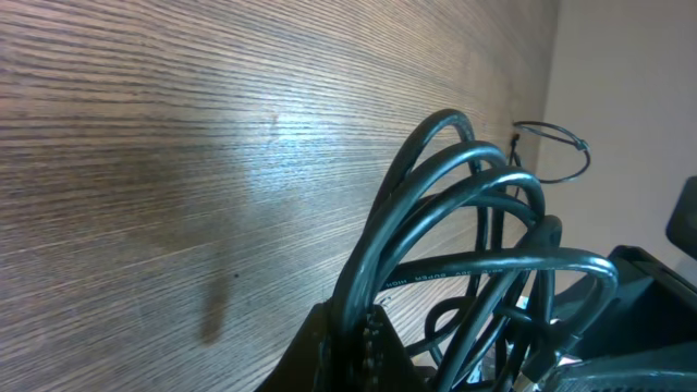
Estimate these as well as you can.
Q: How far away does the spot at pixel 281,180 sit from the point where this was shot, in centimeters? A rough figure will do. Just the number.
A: 19
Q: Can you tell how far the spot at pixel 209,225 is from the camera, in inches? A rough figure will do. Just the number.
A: 6
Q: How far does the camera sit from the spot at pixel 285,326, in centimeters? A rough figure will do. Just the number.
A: 21
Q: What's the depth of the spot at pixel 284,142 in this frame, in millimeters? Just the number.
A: 190
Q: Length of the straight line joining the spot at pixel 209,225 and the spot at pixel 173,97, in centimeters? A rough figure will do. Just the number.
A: 6
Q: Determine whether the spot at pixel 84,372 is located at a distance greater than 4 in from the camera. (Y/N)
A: Y
